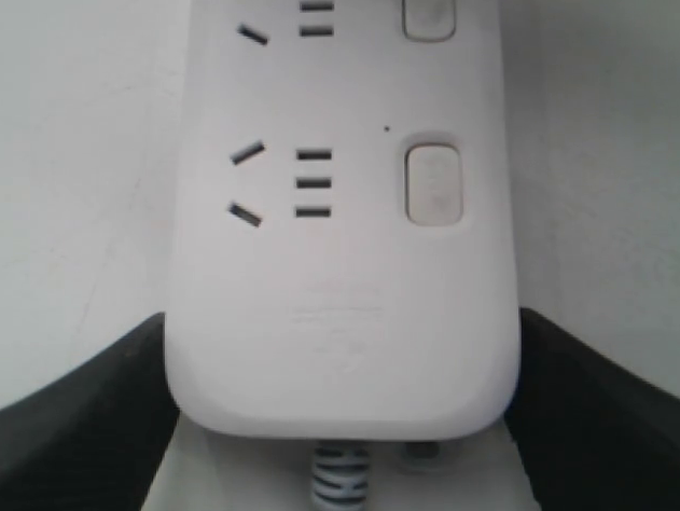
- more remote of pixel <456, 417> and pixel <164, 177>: Pixel <164, 177>
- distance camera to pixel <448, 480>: 12.7 centimeters
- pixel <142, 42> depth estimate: 15.1 centimeters
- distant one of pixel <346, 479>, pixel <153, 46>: Pixel <153, 46>
